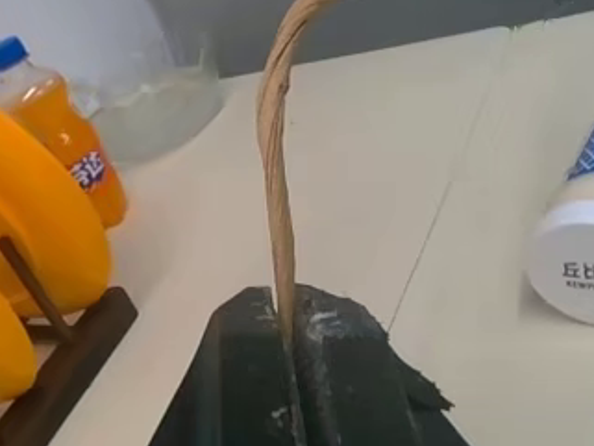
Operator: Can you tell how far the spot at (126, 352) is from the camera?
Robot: Looking through the camera, the spot at (126, 352) is about 421 mm away.
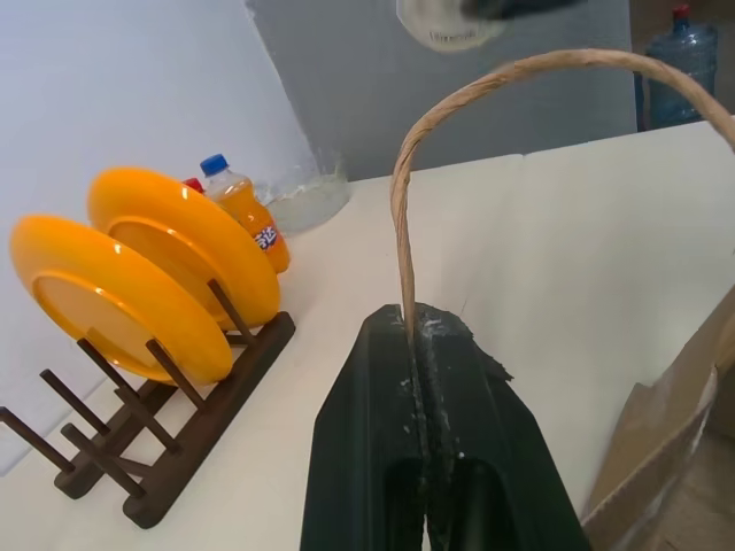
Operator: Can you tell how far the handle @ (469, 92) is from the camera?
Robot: Looking through the camera, the handle @ (469, 92) is about 93 mm away.
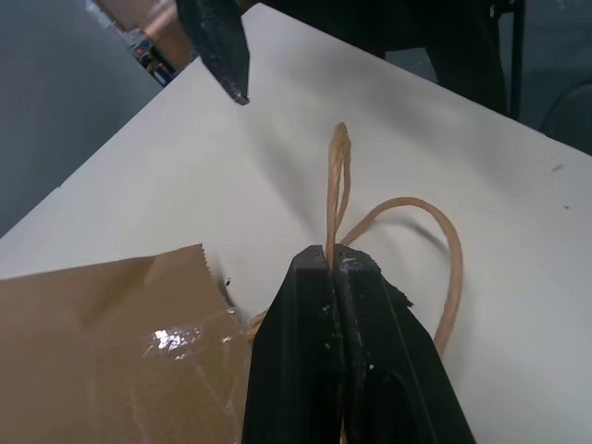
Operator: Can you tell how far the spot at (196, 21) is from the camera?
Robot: Looking through the camera, the spot at (196, 21) is about 119 mm away.
